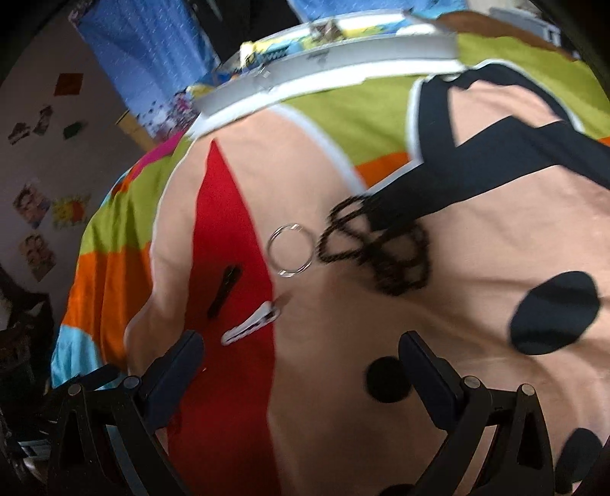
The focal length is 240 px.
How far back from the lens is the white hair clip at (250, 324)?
The distance from the camera to the white hair clip at (250, 324) is 7.5 inches.

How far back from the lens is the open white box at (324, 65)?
The distance from the camera to the open white box at (324, 65) is 7.4 inches.

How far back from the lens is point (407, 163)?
The distance from the camera to point (407, 163) is 6.5 inches.

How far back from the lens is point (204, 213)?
The distance from the camera to point (204, 213) is 9.8 inches.

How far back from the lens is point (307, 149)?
The distance from the camera to point (307, 149) is 8.0 inches.

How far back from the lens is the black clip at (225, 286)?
The distance from the camera to the black clip at (225, 286) is 9.0 inches.

